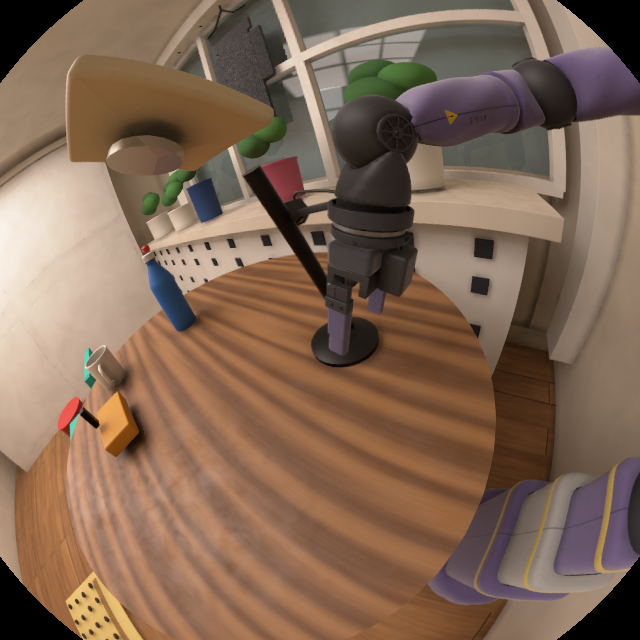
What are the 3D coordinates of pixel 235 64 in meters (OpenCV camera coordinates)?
(-0.511, -1.545, 0.784)

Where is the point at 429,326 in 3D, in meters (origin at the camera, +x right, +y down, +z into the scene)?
(0.180, 0.011, 0.367)

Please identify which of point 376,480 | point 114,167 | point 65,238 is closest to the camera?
point 114,167

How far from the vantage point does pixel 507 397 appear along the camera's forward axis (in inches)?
34.59

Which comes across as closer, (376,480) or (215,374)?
(376,480)

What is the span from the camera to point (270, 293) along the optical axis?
0.594m

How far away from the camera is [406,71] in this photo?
0.359 m

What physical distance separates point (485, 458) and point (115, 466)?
1.833ft

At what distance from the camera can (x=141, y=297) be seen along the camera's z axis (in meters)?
2.137

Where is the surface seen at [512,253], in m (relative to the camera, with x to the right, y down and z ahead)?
(0.520, -0.180, 0.485)

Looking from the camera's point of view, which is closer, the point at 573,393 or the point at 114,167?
the point at 114,167

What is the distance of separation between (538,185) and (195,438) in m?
1.315

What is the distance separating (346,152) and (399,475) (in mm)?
294

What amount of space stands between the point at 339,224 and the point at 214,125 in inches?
4.70

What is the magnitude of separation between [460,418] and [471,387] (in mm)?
49

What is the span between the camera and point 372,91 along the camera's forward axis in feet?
1.421

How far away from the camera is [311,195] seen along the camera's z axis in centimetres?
94.4

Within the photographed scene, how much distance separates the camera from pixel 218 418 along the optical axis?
320 millimetres

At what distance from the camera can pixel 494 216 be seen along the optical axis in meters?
0.408

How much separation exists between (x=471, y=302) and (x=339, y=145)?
0.703 metres

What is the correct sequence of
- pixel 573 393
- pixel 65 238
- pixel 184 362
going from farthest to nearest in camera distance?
1. pixel 65 238
2. pixel 573 393
3. pixel 184 362

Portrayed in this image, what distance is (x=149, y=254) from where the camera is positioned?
0.453 m

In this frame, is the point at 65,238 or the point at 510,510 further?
the point at 65,238
